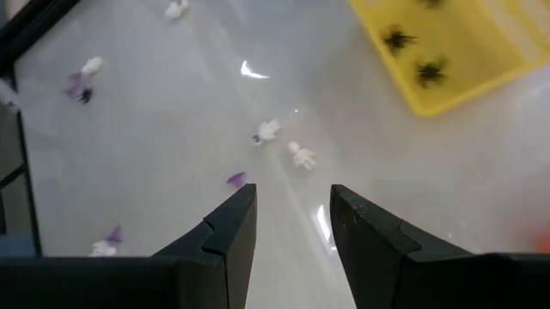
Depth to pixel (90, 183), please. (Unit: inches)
15.6 inches
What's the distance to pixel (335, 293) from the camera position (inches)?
10.0 inches
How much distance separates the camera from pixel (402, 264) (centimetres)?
6.1 centimetres
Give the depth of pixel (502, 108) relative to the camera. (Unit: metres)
0.232 metres
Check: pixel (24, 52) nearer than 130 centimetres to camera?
Yes
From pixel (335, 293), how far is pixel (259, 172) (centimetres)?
13.7 centimetres
